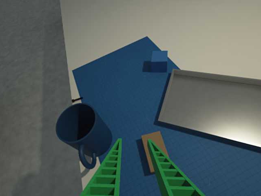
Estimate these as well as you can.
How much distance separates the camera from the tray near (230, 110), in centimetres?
Approximately 36.2 centimetres
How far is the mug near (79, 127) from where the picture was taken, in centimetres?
Approximately 36.7 centimetres
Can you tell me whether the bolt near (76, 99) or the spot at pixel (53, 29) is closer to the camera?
The bolt near (76, 99)
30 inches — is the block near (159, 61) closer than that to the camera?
Yes
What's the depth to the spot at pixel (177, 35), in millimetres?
Approximately 550 millimetres
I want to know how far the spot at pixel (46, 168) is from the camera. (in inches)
Approximately 38.4 inches
